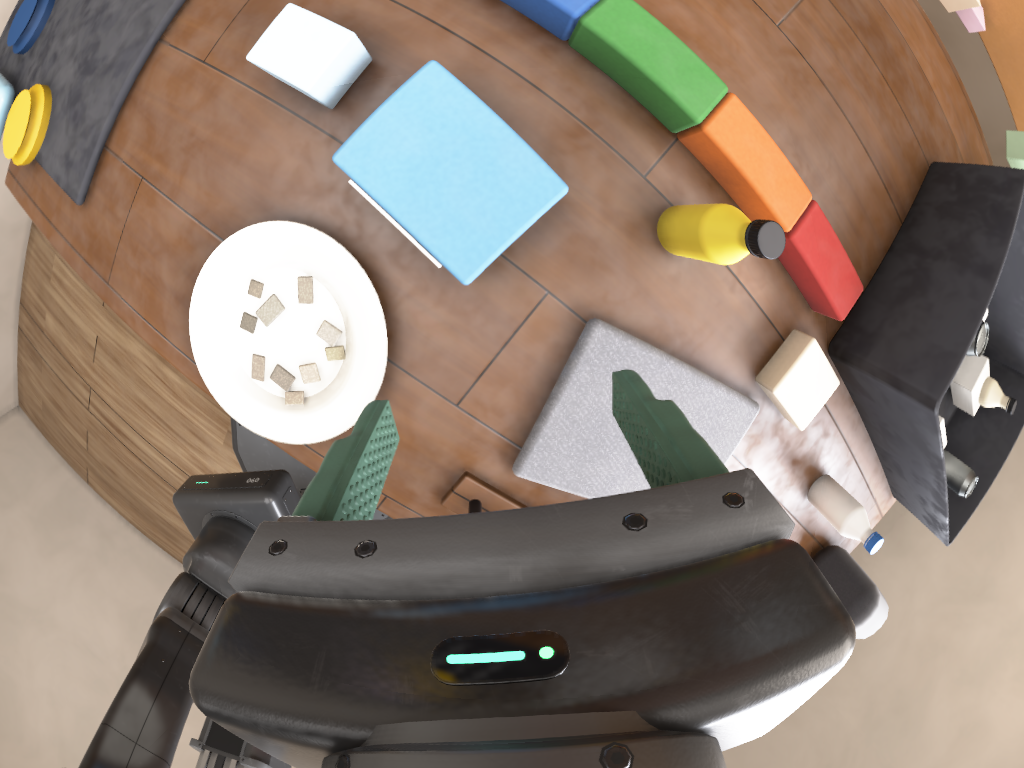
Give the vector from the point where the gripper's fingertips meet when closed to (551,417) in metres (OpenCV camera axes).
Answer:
(0.042, 0.023, 0.217)

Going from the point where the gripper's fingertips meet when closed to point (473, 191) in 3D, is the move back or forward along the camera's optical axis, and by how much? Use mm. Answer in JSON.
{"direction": "forward", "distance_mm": 104}

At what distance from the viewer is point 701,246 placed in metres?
0.265

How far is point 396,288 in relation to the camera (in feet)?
1.121

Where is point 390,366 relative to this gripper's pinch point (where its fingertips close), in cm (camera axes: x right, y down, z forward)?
(-11.1, -2.6, 20.5)

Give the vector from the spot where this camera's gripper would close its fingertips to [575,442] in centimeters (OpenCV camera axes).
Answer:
(6.7, 4.9, 22.9)

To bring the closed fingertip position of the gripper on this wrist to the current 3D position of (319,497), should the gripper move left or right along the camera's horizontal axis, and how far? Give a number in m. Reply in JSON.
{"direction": "left", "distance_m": 0.051}

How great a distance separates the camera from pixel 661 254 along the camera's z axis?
13.60 inches

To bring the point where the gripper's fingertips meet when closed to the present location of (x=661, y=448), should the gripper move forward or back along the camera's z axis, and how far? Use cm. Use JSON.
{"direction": "back", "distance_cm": 5.5}

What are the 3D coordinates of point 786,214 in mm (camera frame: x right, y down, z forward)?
(247, -153, 281)

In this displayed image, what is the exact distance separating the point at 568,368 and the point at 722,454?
21.9cm

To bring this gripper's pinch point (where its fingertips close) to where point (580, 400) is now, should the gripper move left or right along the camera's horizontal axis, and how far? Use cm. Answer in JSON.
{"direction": "right", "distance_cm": 6.9}

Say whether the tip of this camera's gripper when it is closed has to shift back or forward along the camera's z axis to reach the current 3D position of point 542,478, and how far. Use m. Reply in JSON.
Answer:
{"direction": "forward", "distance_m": 0.243}

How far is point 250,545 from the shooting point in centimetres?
6.9

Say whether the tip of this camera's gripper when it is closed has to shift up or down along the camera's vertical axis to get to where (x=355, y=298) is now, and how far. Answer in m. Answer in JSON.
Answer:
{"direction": "up", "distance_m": 0.083}

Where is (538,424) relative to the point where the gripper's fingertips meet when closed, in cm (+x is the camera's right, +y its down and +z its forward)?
(3.0, 3.0, 22.3)

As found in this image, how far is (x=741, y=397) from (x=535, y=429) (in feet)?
0.756

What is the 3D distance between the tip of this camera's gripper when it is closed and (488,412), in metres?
0.232

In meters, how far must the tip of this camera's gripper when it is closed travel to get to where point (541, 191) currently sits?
0.186

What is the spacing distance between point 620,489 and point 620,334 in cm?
17.5
